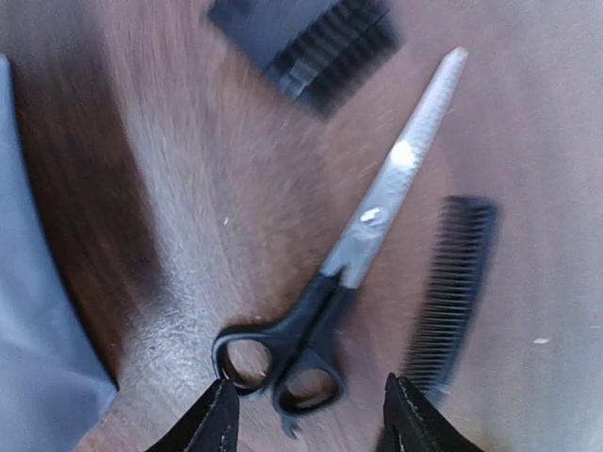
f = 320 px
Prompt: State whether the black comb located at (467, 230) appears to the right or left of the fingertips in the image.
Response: right

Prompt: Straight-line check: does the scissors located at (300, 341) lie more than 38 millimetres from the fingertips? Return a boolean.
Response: false

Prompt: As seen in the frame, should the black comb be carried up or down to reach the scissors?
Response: down

